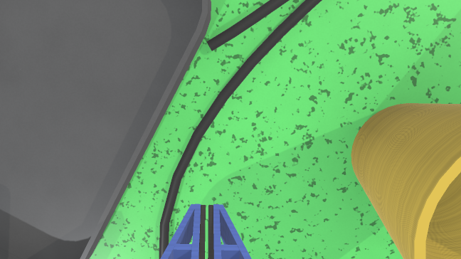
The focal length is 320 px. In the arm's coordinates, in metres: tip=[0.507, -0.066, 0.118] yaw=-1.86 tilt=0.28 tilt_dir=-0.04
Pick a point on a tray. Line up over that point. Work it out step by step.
Tray: pixel (40, 101)
Where the gripper would land: (215, 157)
Offset right in the picture: about -0.093 m
Offset up in the picture: about 0.029 m
Picture right, in the arm's axes = (cos(yaw), sin(yaw)) = (cos(-1.86), sin(-1.86)) = (-0.285, -0.958)
Picture up, in the arm's axes = (-sin(yaw), cos(yaw)) = (0.958, -0.285)
Move = offset right * picture right + offset up * picture up = -0.093 * (-0.285, -0.958) + 0.029 * (0.958, -0.285) = (0.054, 0.081) m
Target = tip + move = (0.507, -0.066) + (0.054, 0.081) = (0.561, 0.015) m
Distance to move = sqrt(0.054^2 + 0.081^2) = 0.097 m
Lined up already (within 0.02 m)? 0.097 >= 0.02, so no
